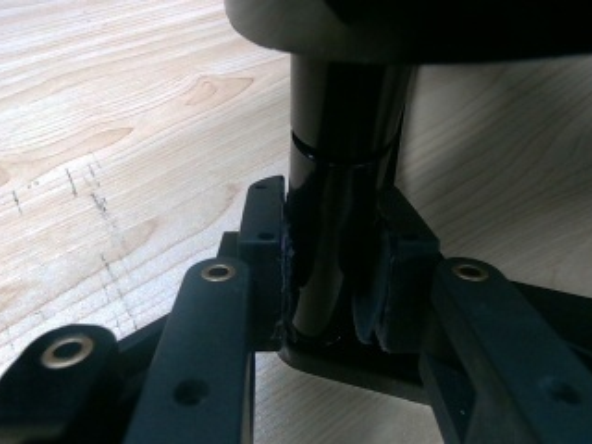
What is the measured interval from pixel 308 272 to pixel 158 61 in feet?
0.569

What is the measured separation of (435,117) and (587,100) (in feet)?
0.272

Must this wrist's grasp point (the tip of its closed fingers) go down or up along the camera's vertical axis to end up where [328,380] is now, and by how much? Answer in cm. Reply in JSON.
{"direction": "down", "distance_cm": 3.6}

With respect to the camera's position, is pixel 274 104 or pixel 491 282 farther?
pixel 274 104

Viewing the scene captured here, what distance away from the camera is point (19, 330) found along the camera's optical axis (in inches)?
4.71

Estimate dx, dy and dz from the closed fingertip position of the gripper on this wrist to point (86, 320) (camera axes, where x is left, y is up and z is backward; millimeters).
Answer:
(74, -24, -9)

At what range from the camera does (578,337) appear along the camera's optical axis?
6.5 cm

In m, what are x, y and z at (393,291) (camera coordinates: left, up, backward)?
(-0.020, -0.014, -0.082)

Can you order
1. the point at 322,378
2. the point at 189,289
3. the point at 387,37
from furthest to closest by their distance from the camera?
the point at 322,378, the point at 189,289, the point at 387,37

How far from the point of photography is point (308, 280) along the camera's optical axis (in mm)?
97

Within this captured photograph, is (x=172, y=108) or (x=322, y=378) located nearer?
(x=322, y=378)

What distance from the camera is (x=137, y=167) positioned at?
0.541 feet

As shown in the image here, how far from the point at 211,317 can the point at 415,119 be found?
6.25 inches

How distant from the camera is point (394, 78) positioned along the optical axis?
0.074 m

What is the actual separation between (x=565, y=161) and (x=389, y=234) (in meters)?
0.136

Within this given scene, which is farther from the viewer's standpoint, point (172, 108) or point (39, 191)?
point (172, 108)

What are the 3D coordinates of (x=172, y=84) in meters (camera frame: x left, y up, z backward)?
(0.063, 0.070, -0.203)

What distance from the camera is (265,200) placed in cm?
9.8

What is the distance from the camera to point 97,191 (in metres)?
0.156

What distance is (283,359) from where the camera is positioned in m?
0.107

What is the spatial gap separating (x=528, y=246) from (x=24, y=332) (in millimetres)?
170

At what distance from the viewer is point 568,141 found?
7.19 inches

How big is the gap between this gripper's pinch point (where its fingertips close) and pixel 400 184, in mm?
65

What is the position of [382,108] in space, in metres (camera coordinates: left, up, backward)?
(-0.016, 0.022, -0.076)

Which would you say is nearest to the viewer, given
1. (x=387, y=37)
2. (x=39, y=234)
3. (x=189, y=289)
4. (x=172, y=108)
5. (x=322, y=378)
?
(x=387, y=37)

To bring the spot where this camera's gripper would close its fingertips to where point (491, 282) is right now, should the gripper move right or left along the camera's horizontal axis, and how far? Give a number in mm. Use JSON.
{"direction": "right", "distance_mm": 26}

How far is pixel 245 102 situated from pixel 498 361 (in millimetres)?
168
